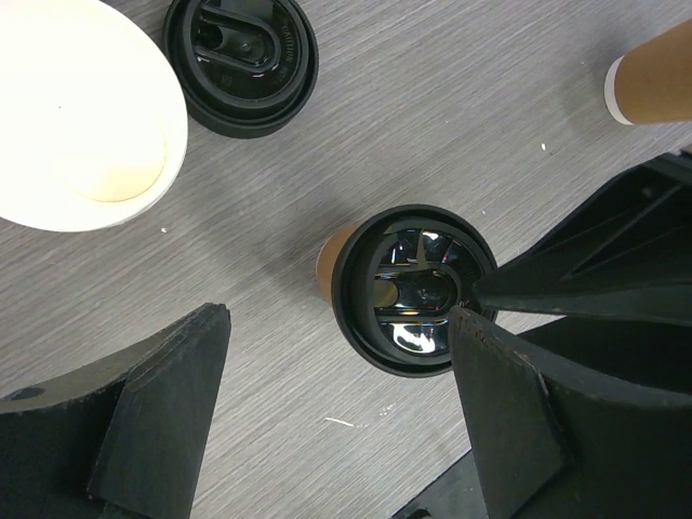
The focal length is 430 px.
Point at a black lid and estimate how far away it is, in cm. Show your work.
Pixel: (409, 265)
Endpoints: (357, 351), (469, 225)
Size in pixels = √((469 - 357)² + (351 - 225)²) = 169 px
True size ≈ 8.6 cm
Depth = focal length × true size / size in pixels = 430 × 8.6 / 169 = 21.9 cm
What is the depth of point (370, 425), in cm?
33.0
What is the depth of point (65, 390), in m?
0.074
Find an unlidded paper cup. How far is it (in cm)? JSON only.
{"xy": [650, 80], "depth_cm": 32.9}
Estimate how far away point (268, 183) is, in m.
0.286
